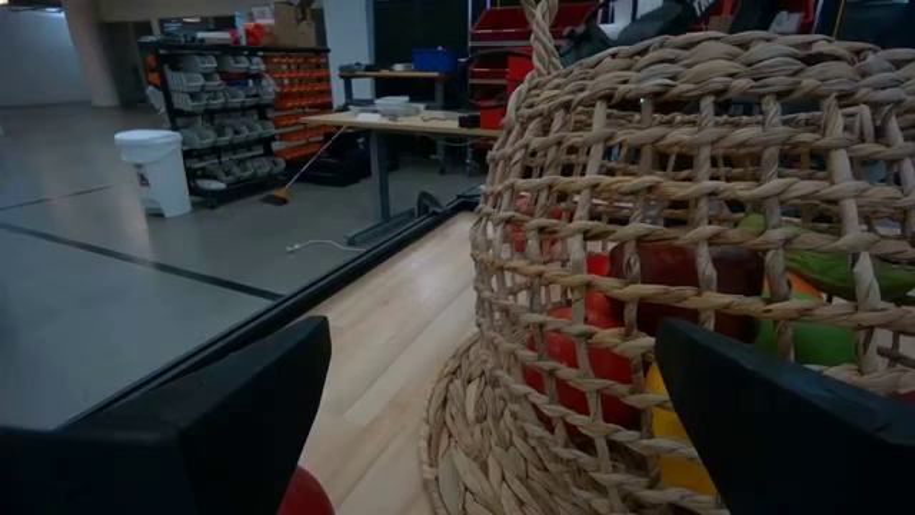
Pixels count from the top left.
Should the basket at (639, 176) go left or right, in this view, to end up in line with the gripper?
Left.

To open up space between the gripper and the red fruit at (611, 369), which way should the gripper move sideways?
Left.

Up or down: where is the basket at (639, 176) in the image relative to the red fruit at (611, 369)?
Up.

